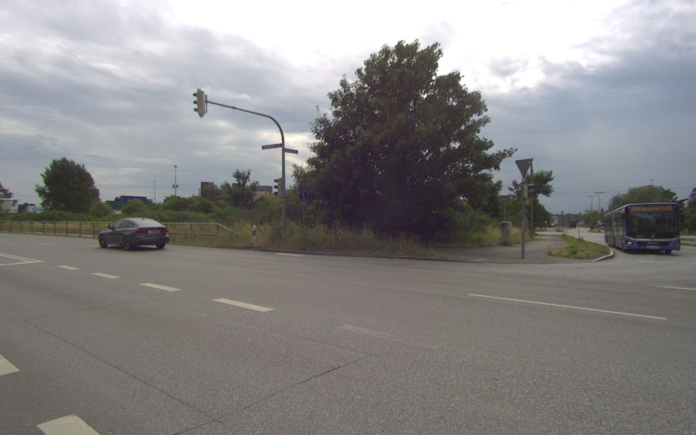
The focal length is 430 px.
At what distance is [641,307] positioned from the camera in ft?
24.0

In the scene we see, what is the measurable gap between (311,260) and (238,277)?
5.05 m

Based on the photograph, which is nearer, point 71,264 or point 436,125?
point 71,264

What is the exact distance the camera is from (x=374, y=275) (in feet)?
36.9

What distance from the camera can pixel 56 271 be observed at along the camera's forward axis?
11.8 meters

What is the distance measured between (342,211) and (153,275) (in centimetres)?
1328

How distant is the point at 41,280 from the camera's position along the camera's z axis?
32.9 ft

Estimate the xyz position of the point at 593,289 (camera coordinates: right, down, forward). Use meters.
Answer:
(4.98, 1.42, 9.04)

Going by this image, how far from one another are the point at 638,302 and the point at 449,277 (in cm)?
400

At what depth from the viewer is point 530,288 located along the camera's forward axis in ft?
29.6

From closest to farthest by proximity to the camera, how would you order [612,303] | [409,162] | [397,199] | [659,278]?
1. [612,303]
2. [659,278]
3. [409,162]
4. [397,199]

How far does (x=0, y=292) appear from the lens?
8438 mm

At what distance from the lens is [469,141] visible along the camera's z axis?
19.6m

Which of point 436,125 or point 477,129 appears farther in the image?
point 477,129

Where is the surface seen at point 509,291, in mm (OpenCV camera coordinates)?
(3157, 1418, 8621)

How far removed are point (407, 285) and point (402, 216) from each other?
40.6 feet

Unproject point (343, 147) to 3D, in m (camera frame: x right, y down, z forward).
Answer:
(-0.24, -3.73, 23.17)

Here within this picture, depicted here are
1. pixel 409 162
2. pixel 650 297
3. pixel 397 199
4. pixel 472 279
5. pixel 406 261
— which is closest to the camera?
pixel 650 297

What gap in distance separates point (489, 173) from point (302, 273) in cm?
1431

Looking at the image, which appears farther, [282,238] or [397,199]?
[397,199]

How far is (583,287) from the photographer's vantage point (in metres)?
9.33

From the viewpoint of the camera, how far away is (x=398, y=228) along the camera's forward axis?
75.0 feet

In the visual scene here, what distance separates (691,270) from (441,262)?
7.53 meters
